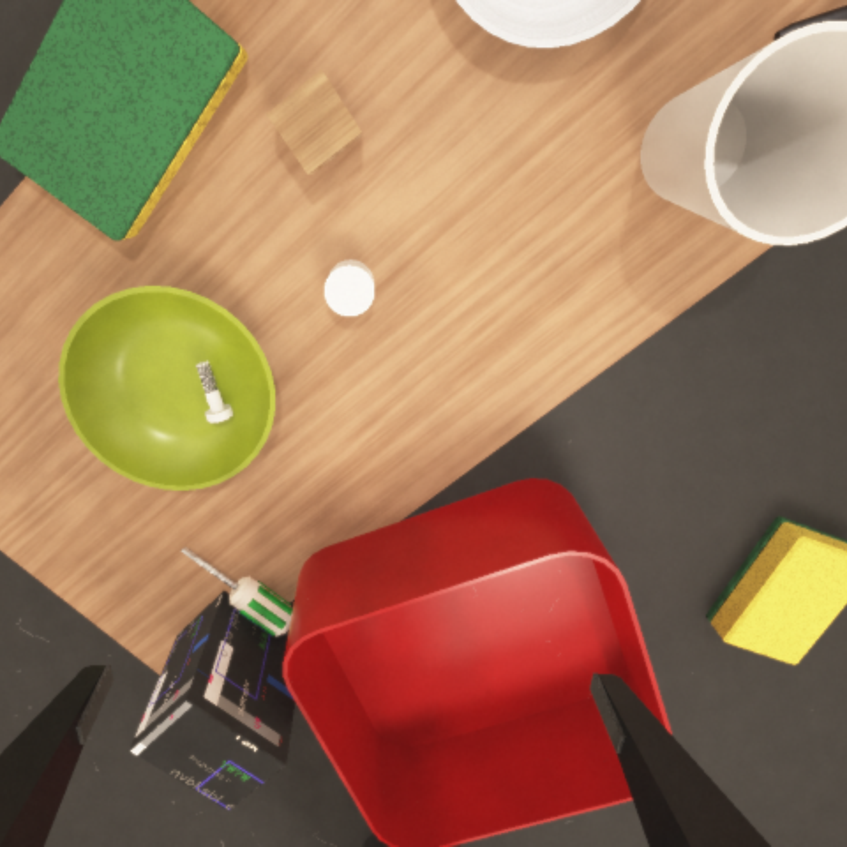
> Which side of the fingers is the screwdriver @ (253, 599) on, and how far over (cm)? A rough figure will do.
7 to the left
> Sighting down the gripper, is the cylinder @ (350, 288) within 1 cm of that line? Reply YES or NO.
NO.
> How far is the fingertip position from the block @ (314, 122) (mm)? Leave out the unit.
250
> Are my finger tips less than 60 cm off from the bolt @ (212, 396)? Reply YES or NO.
YES.
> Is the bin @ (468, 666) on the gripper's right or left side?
right
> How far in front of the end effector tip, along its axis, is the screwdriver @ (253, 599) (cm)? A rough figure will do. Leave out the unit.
23
